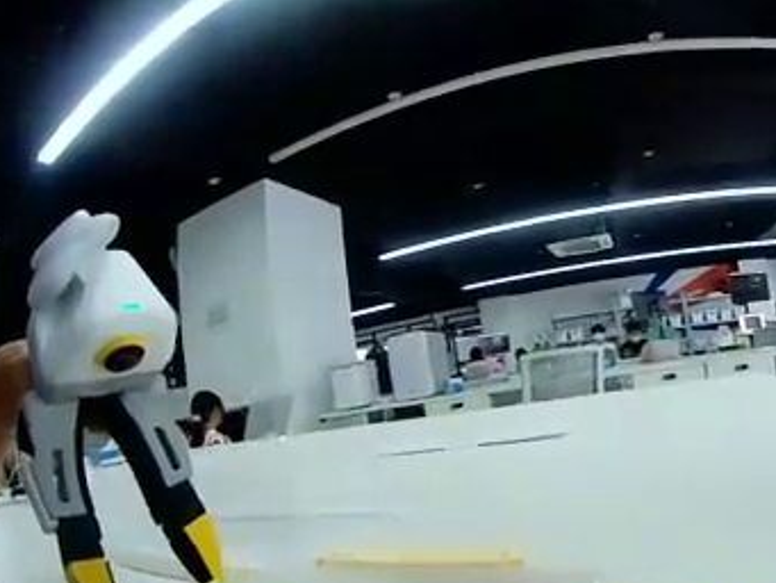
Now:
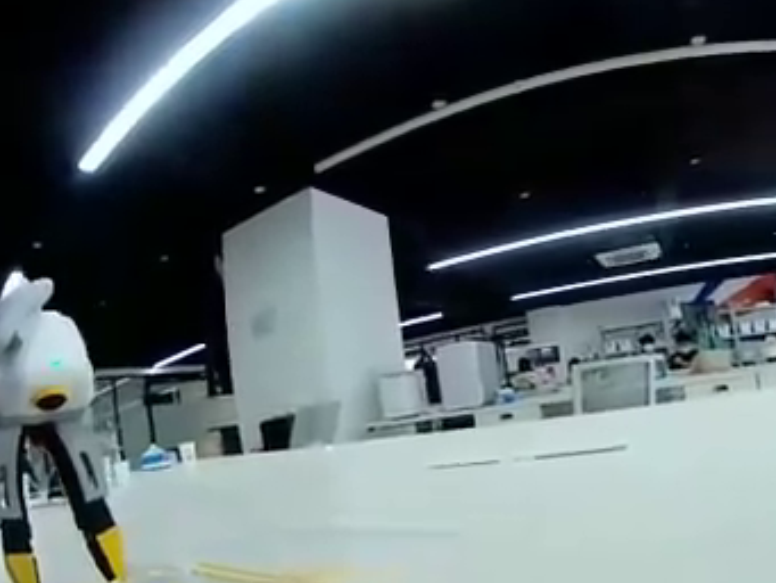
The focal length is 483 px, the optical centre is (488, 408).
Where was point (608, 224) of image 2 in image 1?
[561, 214]
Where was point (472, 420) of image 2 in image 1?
[422, 409]
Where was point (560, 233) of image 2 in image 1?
[513, 223]
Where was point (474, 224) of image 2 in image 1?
[427, 214]
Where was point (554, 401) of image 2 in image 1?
[503, 390]
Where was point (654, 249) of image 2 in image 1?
[605, 239]
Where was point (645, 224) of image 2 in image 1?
[597, 215]
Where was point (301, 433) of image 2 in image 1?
[255, 425]
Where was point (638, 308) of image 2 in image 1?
[589, 298]
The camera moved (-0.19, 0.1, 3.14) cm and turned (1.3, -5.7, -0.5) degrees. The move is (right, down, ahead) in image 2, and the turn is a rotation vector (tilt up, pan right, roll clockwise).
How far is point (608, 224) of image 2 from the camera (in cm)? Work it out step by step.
Match in image 1: (561, 214)
Lens distortion: too large to triangulate
Depth by eye ≈ 441.1 cm
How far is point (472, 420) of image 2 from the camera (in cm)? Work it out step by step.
Match in image 1: (422, 409)
Lens distortion: small
Without the rotation = (422, 409) rotated by (-1.3, 5.7, 0.5) degrees = (470, 420)
Disparity in x = 470 - 472 = -2 px, too small to triangulate
Depth by eye ≈ 285.6 cm
